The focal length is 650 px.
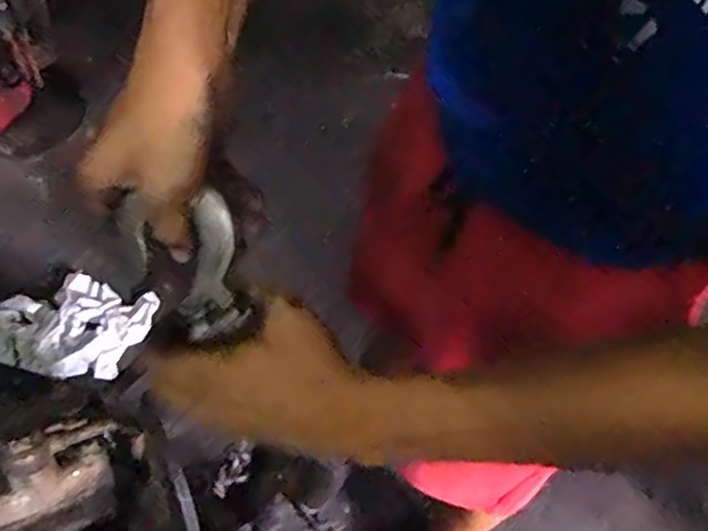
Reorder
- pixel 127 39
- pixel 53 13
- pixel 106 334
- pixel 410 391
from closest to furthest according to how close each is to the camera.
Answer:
pixel 410 391 → pixel 106 334 → pixel 53 13 → pixel 127 39

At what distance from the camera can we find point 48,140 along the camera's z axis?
1.72m

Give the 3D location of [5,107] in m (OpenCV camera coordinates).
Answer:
(-0.878, -0.398, 1.612)

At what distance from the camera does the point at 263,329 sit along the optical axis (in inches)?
15.61

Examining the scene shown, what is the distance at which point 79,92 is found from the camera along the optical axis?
5.918 feet

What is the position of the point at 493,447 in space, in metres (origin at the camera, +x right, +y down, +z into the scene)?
(0.075, 0.098, 0.353)

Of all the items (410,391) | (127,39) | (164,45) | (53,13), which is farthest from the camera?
(127,39)

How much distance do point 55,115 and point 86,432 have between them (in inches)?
56.81

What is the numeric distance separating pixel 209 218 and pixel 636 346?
244mm

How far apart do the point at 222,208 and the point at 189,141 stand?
0.05 m

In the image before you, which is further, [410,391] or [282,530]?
[282,530]

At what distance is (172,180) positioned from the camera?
33.9cm

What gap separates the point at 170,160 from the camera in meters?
0.34

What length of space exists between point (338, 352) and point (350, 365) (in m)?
0.01

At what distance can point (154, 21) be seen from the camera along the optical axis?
1.085 ft

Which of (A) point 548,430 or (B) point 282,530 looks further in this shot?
(B) point 282,530

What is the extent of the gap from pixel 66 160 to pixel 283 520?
1.35m

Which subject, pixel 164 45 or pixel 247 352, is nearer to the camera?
pixel 164 45

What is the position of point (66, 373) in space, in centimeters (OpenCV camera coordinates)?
(-58.4, 21.9, 129.9)

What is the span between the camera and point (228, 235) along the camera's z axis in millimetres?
379

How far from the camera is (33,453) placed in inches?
19.89

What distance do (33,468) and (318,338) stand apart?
286 mm

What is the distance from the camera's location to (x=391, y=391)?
380 mm
